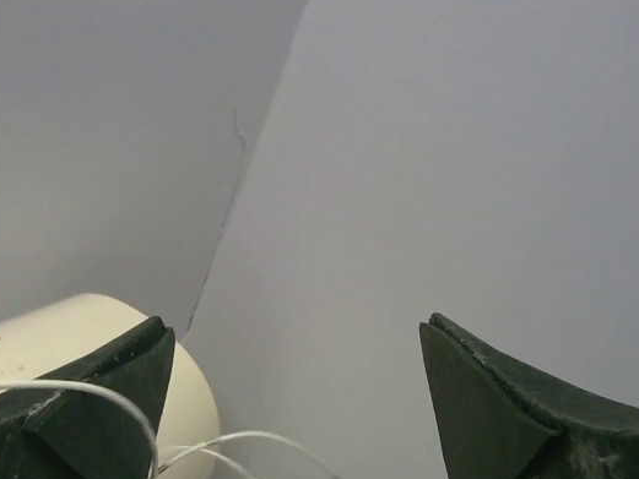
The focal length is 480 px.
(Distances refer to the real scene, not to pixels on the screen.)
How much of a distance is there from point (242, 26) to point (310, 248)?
22.3 cm

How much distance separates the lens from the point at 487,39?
323 mm

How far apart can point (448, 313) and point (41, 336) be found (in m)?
0.30

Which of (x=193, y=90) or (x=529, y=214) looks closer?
(x=529, y=214)

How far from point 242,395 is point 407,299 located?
0.24 m

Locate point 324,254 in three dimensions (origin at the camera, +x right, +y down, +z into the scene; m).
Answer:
(0.004, 0.013, 0.421)

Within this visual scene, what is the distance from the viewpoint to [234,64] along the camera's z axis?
0.48 meters

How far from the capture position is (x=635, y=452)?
4.7 centimetres

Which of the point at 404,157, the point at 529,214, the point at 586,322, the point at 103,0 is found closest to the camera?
the point at 586,322

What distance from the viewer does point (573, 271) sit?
26.6cm

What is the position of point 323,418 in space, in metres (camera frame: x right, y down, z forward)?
(0.003, 0.151, 0.398)

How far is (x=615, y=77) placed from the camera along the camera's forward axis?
262 mm

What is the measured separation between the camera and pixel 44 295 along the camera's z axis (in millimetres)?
503

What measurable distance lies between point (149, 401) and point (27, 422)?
4.8 centimetres

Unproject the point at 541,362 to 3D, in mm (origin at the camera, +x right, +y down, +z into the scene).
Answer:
(127, 70, 271)

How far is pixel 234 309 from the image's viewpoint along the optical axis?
52.4 centimetres

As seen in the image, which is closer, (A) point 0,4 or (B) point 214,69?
(A) point 0,4

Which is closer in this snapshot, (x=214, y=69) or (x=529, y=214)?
(x=529, y=214)

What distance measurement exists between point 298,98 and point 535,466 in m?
0.44

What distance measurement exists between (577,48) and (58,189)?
1.429ft

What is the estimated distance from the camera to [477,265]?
310mm

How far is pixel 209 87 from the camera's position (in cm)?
47.7

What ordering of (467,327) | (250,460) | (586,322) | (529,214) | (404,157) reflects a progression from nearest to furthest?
1. (586,322)
2. (529,214)
3. (467,327)
4. (404,157)
5. (250,460)
